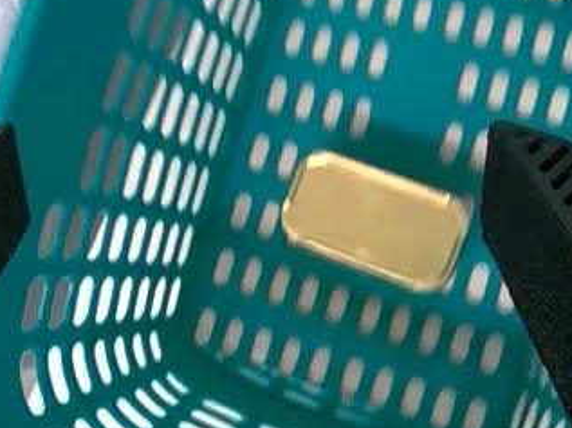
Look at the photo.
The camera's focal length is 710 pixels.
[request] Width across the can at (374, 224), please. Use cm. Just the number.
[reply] 5.2
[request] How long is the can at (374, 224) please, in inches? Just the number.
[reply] 3.6
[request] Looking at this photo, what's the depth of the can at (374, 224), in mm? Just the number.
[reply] 360
